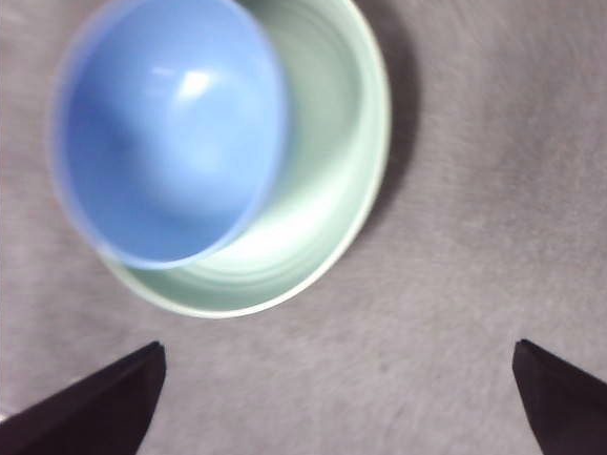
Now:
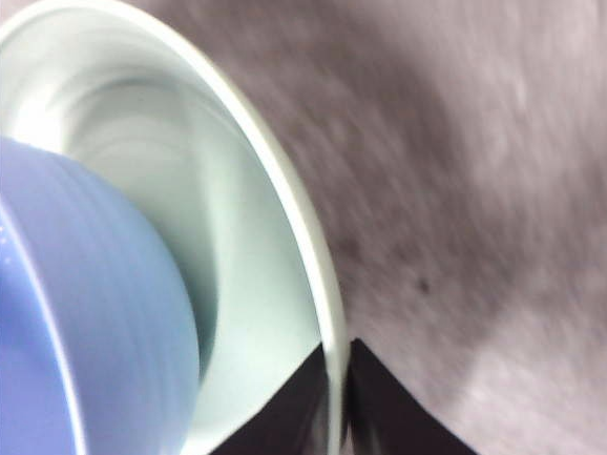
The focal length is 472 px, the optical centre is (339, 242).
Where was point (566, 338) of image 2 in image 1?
[455, 95]
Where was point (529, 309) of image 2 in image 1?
[437, 85]
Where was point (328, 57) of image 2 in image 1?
out of view
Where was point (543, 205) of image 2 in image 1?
[438, 31]
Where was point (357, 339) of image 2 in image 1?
on the gripper
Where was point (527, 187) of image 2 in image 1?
[429, 24]
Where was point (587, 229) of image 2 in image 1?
[458, 38]
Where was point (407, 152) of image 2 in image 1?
[367, 18]
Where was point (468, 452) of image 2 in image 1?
on the gripper
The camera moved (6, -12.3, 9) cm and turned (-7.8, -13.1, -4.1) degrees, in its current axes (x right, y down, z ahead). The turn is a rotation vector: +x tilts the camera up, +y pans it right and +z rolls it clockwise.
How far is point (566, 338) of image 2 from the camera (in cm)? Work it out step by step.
Match in image 1: (455, 95)
Lens distortion: small
With the camera's turn undone = (455, 95) rotated by (7.8, 13.1, 4.1) degrees = (604, 17)
Disparity in y = 17 - 338 = -321 px
Pixels from centre = 17 - 242 = -225 px
Depth = (focal length × move down - pixels from centre × move ahead) / disparity = (472 × (-12.3) - (-225) × 9) / (-321) = (-5805.6 - (-2025)) / (-321) = -3780.6 / (-321) = 11.8 cm
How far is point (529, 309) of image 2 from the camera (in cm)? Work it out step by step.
Match in image 1: (437, 85)
Lens distortion: small
With the camera's turn undone = (437, 85) rotated by (7.8, 13.1, 4.1) degrees = (583, 5)
Disparity in y = 5 - 309 = -304 px
Pixels from centre = 5 - 242 = -237 px
Depth = (focal length × move down - pixels from centre × move ahead) / disparity = (472 × (-12.3) - (-237) × 9) / (-304) = (-5805.6 - (-2133)) / (-304) = -3672.6 / (-304) = 12.1 cm
